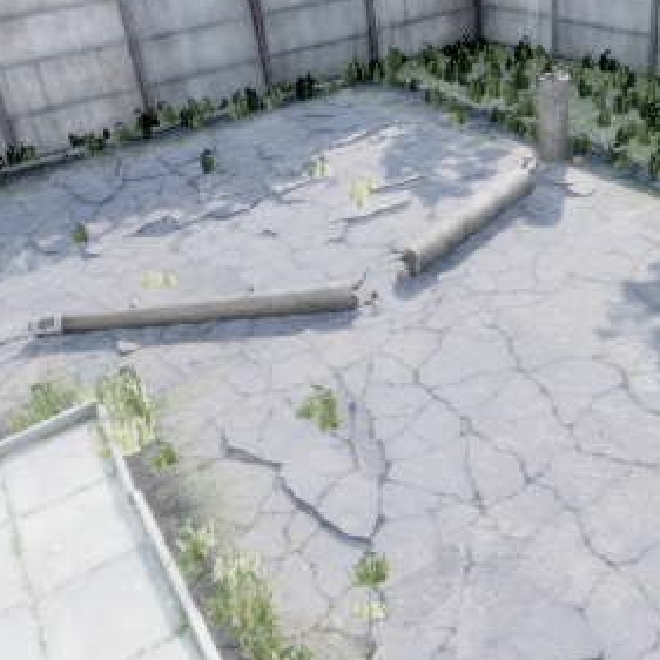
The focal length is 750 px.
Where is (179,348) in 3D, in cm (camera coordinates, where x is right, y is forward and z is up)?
(-177, 909, -19)

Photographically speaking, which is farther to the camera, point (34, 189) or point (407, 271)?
point (34, 189)

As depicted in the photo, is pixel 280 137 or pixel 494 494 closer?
pixel 494 494

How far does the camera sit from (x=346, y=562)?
20.3ft

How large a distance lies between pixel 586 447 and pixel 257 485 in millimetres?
3016

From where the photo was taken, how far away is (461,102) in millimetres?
15222

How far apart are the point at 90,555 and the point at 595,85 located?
13.6 m

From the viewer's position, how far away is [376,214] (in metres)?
11.5

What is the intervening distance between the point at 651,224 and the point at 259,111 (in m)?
9.64

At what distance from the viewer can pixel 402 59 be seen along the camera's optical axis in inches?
737

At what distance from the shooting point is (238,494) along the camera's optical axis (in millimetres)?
6983

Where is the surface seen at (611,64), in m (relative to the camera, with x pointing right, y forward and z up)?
(6.22, 15.82, 5.87)

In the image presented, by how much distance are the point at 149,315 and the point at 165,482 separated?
276 centimetres

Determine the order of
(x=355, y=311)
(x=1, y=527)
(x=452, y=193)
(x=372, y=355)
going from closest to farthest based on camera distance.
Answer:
(x=1, y=527)
(x=372, y=355)
(x=355, y=311)
(x=452, y=193)

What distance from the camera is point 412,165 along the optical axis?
12.9 m

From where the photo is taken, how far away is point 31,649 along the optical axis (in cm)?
597

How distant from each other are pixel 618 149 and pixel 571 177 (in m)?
1.16

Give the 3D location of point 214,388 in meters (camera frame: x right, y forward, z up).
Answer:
(-1.23, 8.35, -0.60)

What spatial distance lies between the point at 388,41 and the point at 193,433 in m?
13.8

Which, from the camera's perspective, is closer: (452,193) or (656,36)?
(452,193)

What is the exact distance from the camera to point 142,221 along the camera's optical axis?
1223 centimetres

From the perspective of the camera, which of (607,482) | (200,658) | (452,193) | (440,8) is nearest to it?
(200,658)

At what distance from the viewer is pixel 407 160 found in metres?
13.1
